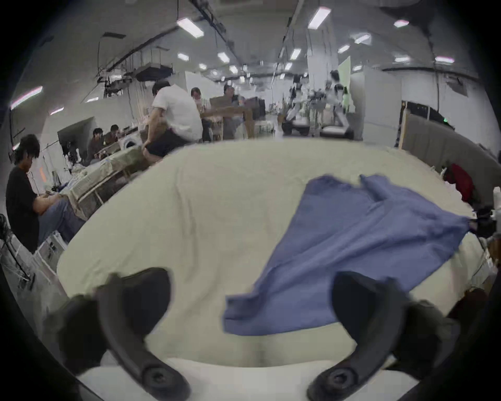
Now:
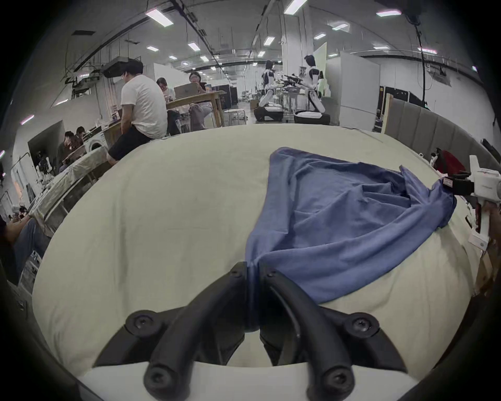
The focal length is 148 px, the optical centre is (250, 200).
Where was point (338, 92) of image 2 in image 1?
[362, 107]
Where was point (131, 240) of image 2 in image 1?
[198, 210]
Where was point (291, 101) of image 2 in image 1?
[317, 114]
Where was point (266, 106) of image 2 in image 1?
[293, 120]
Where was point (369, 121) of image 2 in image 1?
[391, 137]
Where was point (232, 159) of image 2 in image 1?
[271, 164]
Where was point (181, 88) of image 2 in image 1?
[215, 99]
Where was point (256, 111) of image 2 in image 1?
[284, 124]
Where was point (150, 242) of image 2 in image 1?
[216, 211]
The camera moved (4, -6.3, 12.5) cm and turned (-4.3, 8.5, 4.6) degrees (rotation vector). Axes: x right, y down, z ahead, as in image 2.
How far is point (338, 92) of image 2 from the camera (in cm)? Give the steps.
Same point in image 1: (362, 107)
Lens distortion: too large to triangulate
Estimated depth ~ 215.6 cm
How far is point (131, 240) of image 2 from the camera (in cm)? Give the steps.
Same point in image 1: (198, 210)
Lens distortion: too large to triangulate
Estimated depth ~ 21.5 cm
